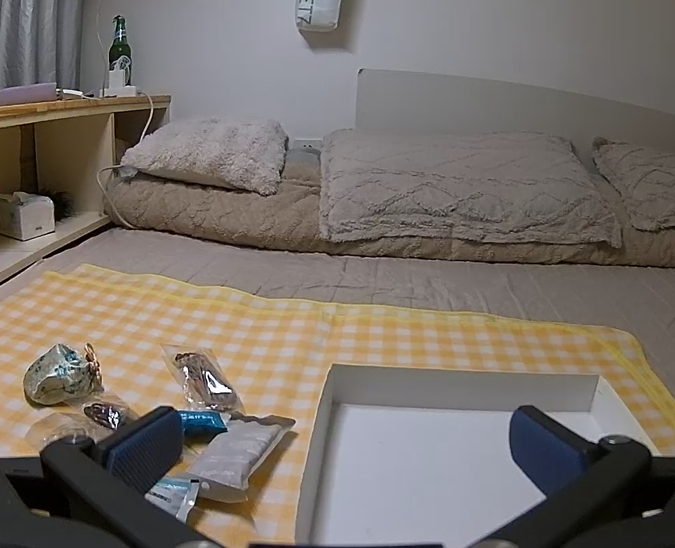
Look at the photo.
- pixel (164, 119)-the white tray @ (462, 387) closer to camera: The white tray @ (462, 387).
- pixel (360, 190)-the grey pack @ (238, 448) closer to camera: The grey pack @ (238, 448).
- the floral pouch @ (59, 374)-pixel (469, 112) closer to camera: The floral pouch @ (59, 374).
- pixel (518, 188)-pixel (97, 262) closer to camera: Pixel (97, 262).
